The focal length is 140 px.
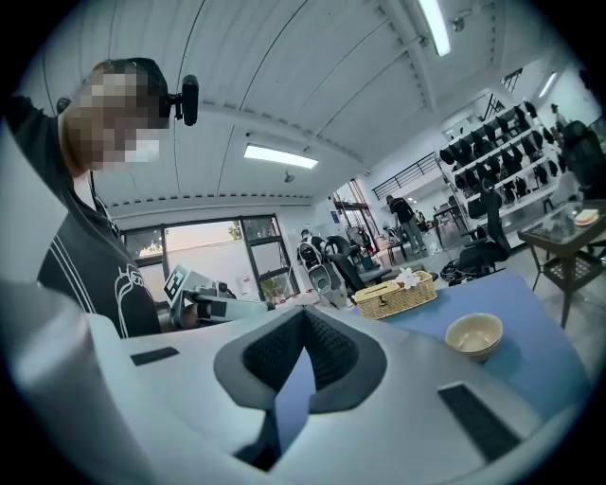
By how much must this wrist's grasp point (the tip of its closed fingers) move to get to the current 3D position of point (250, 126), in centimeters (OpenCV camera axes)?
(-65.3, -138.8, 127.8)

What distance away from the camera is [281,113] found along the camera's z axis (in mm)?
1508

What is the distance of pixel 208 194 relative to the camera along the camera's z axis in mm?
2524

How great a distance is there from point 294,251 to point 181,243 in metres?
2.582

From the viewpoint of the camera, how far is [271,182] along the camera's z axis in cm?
299.3

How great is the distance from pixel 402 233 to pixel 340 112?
301.2 centimetres

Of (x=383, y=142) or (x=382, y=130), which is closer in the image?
(x=382, y=130)

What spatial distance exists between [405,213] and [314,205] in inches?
105.10

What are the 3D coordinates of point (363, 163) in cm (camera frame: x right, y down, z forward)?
(138.1, -180.6, 307.7)

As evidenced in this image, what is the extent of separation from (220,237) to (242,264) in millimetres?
823

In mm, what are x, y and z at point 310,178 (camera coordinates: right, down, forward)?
(107, -1471, 3356)

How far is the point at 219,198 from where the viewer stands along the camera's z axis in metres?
2.749

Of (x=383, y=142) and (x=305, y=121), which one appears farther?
(x=383, y=142)

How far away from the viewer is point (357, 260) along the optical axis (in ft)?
15.505

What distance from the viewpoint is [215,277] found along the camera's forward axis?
262.9cm

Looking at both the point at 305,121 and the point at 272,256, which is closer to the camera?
the point at 305,121

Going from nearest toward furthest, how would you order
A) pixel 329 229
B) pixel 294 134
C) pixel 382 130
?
pixel 294 134
pixel 382 130
pixel 329 229

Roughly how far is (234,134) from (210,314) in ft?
7.271

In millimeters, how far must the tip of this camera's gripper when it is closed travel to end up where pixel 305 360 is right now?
461

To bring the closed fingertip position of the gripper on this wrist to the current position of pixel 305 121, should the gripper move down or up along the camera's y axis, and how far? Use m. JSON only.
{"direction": "up", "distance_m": 1.769}

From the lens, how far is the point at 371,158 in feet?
9.881

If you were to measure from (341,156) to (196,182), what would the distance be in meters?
2.751

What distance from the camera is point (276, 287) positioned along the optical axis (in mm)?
3288

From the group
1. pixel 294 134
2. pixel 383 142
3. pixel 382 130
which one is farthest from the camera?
pixel 383 142

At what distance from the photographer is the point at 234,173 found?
2.302m

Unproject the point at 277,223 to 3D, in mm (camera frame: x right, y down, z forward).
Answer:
(-757, -415, 3819)

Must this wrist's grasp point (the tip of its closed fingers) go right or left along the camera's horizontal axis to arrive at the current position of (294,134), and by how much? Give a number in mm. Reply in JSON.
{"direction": "left", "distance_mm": 158}
